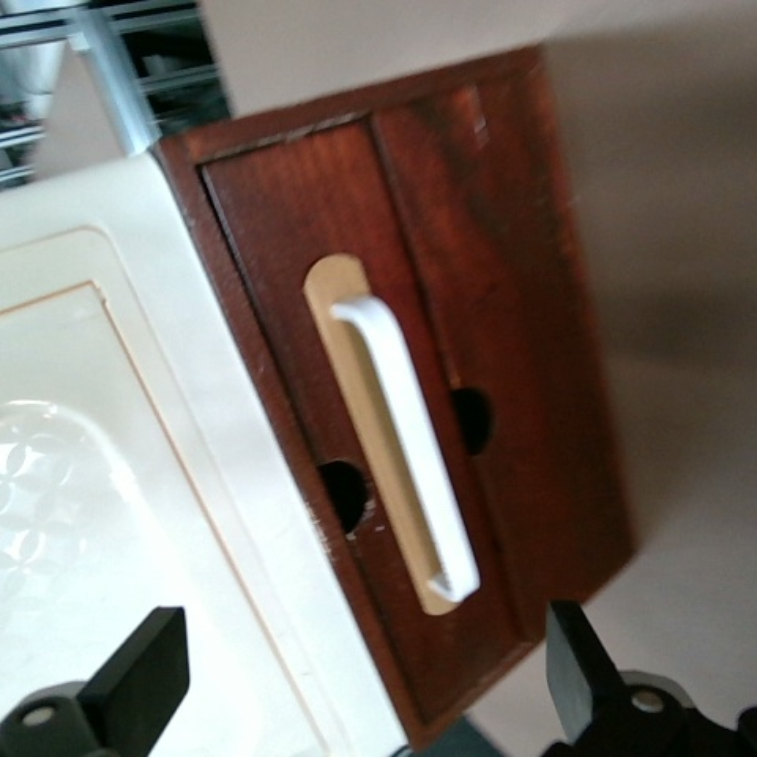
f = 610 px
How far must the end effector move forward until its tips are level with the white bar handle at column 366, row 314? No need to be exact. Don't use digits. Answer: Eleven centimetres
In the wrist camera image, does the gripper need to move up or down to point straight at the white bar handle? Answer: Up
